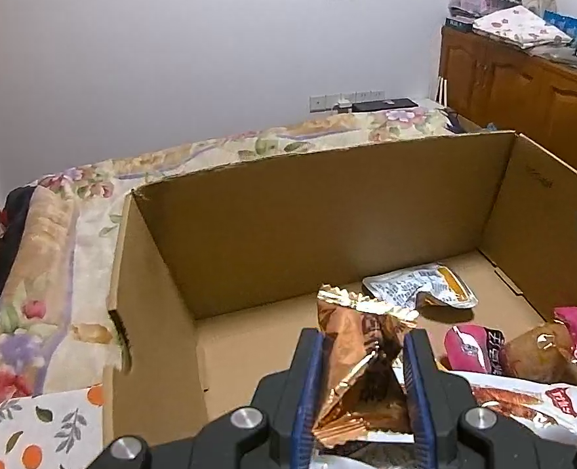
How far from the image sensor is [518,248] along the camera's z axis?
0.302 metres

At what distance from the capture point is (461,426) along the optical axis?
0.234ft

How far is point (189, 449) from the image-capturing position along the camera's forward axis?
0.254 feet

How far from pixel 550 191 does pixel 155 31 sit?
5.907 feet

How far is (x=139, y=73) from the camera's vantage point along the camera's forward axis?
169.0 cm

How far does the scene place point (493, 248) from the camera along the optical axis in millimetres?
335

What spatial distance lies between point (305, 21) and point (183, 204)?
5.872 feet

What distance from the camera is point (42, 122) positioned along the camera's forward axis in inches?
65.47

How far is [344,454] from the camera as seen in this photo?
0.619ft

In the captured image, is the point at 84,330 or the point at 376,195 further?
the point at 84,330

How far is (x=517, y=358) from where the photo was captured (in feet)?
0.746

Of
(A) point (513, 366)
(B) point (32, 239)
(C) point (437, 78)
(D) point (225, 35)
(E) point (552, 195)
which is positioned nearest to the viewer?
(A) point (513, 366)

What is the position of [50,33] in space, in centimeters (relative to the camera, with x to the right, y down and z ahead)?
(-113.3, -88.6, 143.7)

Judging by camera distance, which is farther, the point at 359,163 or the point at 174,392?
the point at 359,163

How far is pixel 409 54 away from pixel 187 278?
6.789 ft

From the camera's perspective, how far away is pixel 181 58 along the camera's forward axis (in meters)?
1.708

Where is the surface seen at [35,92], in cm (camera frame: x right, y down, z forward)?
(-124.8, -65.7, 156.6)

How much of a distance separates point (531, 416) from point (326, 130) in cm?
116.6

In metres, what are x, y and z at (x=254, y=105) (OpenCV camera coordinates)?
(-0.187, -0.638, 1.942)

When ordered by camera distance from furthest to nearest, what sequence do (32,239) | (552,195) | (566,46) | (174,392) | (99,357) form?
(566,46), (32,239), (99,357), (552,195), (174,392)

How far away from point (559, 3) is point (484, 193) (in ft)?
6.396

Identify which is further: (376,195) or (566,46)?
(566,46)

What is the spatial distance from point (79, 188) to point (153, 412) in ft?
3.359
